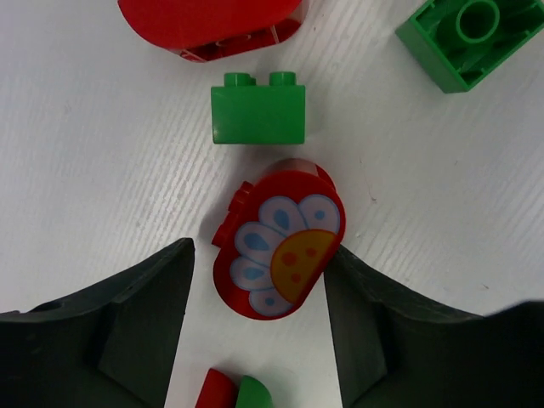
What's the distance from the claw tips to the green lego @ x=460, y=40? ~108mm
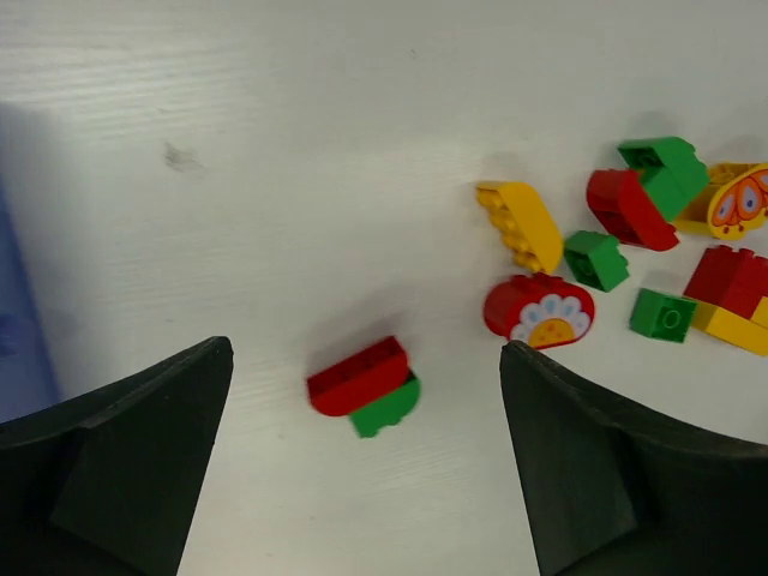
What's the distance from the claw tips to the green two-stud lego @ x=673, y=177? ~243mm
